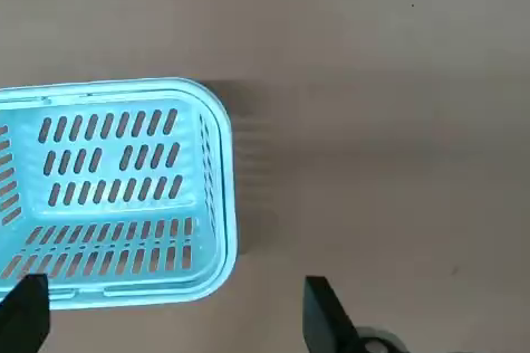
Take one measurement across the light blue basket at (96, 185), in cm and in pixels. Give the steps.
Actual span ~ 23.4 cm
Edge pixels: (65, 85), (78, 307)
Apparent span = sqrt((78 - 65)**2 + (307 - 85)**2) = 222 px
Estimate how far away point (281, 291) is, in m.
0.657
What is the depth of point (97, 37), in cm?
57.8
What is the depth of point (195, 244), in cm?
53.0
